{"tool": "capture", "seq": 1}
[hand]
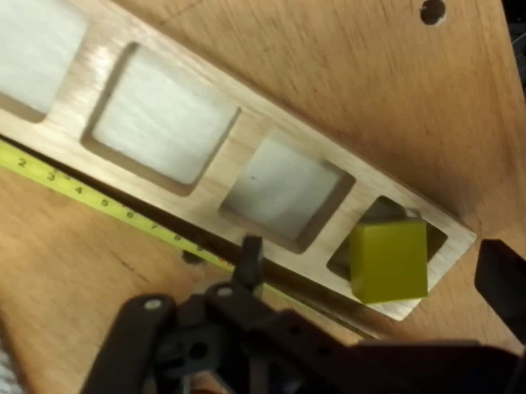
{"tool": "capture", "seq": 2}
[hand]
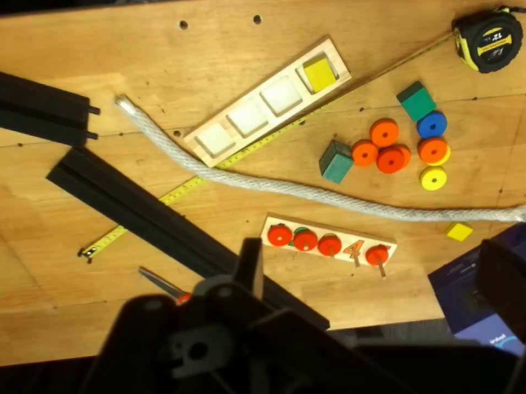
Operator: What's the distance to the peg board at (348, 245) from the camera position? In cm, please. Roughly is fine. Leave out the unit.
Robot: 64
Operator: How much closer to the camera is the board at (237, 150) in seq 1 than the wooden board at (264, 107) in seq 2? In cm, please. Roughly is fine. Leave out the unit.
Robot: 35
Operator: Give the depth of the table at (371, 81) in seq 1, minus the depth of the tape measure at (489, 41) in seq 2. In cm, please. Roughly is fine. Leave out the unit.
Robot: -28
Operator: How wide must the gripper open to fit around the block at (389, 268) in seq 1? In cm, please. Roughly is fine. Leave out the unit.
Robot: 3
